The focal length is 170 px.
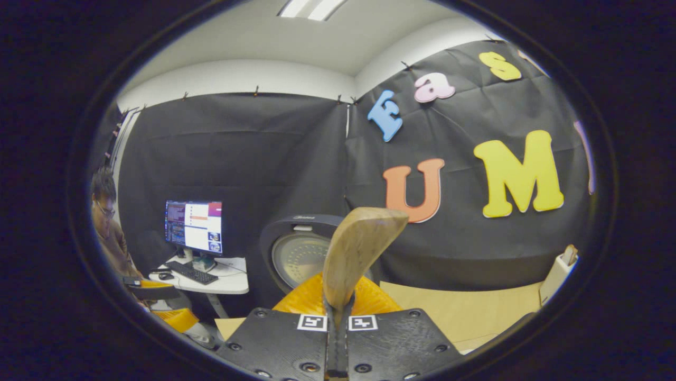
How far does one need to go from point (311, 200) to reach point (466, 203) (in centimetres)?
82.3

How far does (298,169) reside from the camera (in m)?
1.050

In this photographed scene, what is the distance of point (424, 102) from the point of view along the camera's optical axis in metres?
0.671

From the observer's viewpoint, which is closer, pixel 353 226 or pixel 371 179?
pixel 353 226

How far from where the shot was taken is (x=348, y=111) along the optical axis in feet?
3.968

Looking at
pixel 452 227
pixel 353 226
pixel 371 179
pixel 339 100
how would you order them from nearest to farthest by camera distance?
pixel 353 226 → pixel 452 227 → pixel 371 179 → pixel 339 100

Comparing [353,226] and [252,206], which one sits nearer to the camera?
[353,226]

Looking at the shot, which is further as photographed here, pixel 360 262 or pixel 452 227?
pixel 452 227

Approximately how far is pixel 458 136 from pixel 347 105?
3.215 feet

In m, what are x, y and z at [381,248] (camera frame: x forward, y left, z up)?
(0.086, -0.024, -0.025)

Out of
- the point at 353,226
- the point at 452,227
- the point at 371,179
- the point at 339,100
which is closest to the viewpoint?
the point at 353,226

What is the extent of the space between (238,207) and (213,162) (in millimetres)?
458

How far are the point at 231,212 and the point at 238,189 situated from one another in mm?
188

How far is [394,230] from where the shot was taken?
0.280 ft

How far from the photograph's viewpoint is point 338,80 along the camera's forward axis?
1660 millimetres

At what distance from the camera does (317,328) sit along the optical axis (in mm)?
62

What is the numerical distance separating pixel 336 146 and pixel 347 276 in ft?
3.769

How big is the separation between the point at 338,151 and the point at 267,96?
2.515 ft

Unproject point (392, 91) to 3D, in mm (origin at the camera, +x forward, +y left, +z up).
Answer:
(843, -363, 830)

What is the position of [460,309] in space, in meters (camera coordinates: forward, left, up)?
(0.366, -0.425, -0.400)

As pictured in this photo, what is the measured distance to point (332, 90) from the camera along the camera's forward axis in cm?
161.1

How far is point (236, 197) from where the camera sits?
1062 millimetres

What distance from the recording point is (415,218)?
74.7cm
